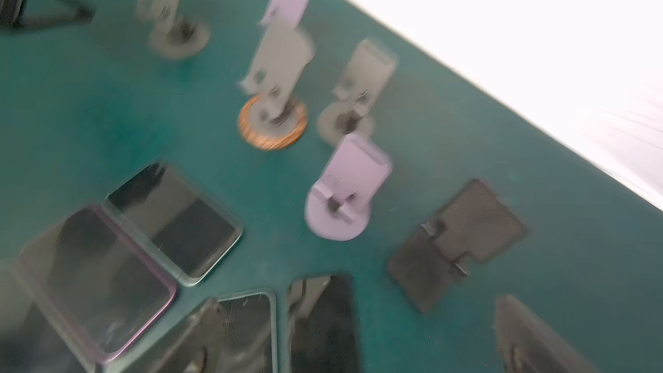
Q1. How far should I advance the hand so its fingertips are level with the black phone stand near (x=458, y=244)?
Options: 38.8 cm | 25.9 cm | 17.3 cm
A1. 17.3 cm

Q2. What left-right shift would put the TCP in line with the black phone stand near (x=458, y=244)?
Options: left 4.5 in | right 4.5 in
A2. right 4.5 in

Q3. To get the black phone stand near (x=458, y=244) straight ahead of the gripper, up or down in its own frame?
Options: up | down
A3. down

